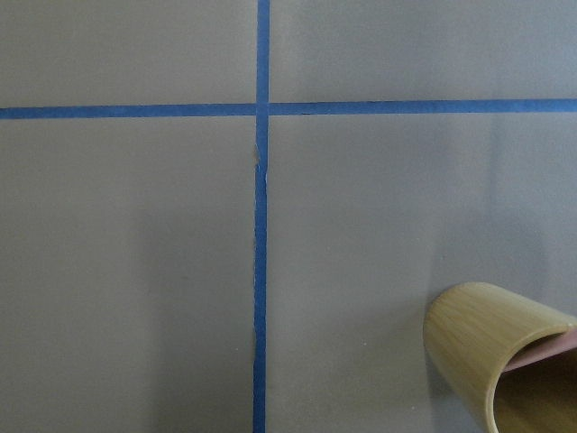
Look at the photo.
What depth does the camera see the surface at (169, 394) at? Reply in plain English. Seen from the camera, the surface at (169, 394) lies at a depth of 34.3cm.
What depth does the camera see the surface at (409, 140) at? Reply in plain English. Seen from the camera, the surface at (409, 140) lies at a depth of 33.2cm.
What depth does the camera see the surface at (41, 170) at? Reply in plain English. Seen from the camera, the surface at (41, 170) lies at a depth of 35.1cm.
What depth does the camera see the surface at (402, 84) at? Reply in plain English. Seen from the camera, the surface at (402, 84) lies at a depth of 33.2cm.
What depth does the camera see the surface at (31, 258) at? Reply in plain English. Seen from the camera, the surface at (31, 258) lies at a depth of 35.1cm.
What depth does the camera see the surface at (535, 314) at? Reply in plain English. Seen from the camera, the surface at (535, 314) lies at a depth of 22.4cm.
